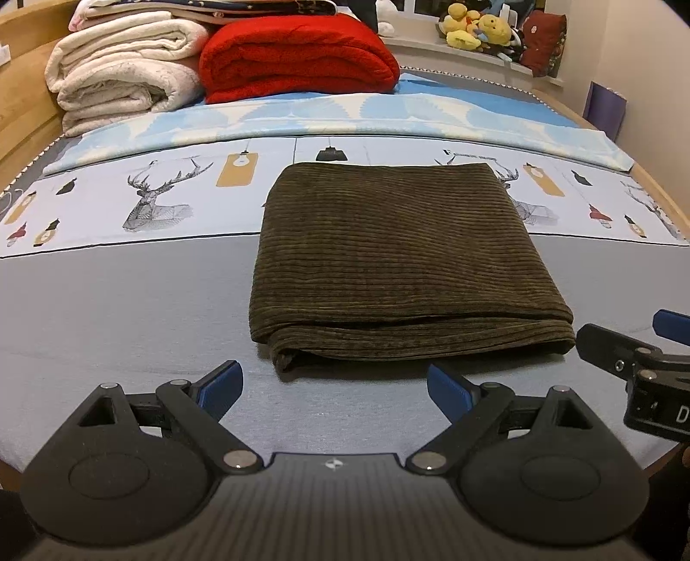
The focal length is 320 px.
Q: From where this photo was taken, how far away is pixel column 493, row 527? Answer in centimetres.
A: 3.8 cm
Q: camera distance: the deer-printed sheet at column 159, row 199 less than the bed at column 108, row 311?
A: no
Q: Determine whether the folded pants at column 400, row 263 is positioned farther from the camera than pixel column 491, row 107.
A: no
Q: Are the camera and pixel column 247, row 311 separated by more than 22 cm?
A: yes
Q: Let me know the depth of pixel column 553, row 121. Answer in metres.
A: 0.876 m
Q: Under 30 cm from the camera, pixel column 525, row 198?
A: no
